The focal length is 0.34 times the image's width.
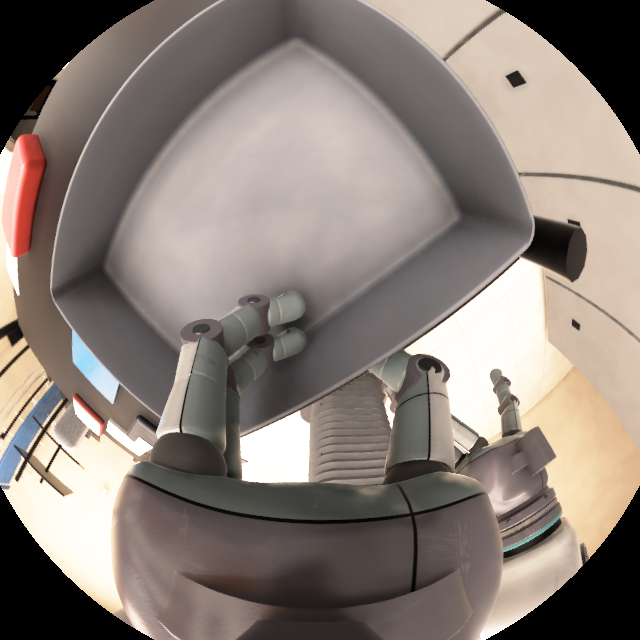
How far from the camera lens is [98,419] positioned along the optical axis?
231 millimetres

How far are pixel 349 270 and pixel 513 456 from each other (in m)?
0.172

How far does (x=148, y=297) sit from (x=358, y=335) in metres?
0.149

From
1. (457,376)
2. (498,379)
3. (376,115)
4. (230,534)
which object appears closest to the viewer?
(230,534)

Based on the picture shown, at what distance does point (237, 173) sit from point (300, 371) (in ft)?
0.366

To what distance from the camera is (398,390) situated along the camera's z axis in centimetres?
8.8

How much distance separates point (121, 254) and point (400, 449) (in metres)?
0.199

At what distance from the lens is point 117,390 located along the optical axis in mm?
176

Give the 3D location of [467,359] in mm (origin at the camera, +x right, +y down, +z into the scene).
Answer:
(1027, 275, 1253)

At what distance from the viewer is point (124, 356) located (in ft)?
0.334

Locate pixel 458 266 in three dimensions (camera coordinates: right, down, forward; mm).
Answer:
(59, -23, 78)

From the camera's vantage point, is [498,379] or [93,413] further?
[93,413]

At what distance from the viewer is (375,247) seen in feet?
0.369

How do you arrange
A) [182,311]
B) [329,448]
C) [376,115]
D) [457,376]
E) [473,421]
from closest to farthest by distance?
[376,115] → [182,311] → [329,448] → [457,376] → [473,421]

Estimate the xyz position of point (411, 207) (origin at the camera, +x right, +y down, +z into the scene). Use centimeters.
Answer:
(5.0, -6.2, 10.1)

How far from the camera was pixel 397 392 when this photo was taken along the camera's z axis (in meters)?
0.090

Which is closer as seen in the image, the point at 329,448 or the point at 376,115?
the point at 376,115

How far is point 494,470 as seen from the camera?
8.5cm

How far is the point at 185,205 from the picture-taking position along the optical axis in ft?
0.321

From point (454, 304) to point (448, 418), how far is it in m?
0.040

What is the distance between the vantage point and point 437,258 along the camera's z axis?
94 mm

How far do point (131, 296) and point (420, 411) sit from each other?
0.196 m
